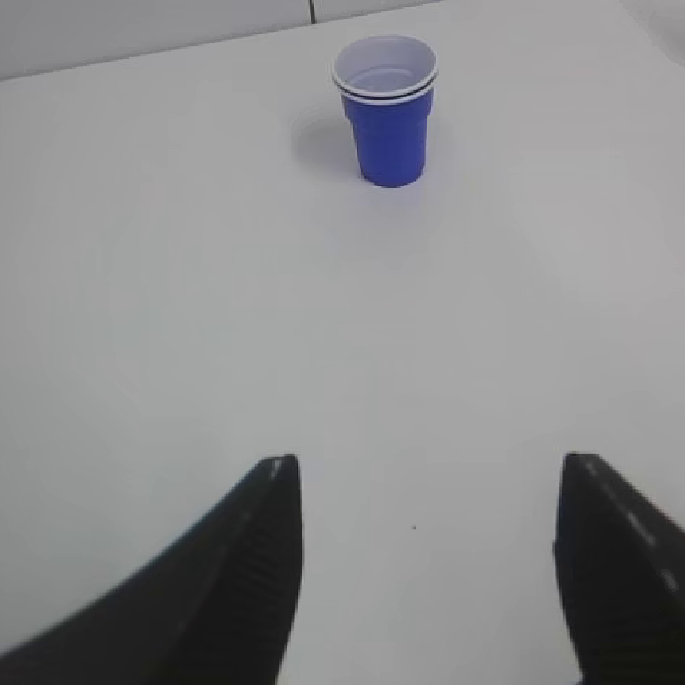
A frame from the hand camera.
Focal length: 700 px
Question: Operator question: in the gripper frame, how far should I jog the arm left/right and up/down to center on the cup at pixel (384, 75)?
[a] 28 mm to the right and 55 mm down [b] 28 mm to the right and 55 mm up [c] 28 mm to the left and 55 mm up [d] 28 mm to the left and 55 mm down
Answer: [c] 28 mm to the left and 55 mm up

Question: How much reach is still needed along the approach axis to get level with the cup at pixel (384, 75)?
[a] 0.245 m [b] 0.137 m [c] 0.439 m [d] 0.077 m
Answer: [c] 0.439 m

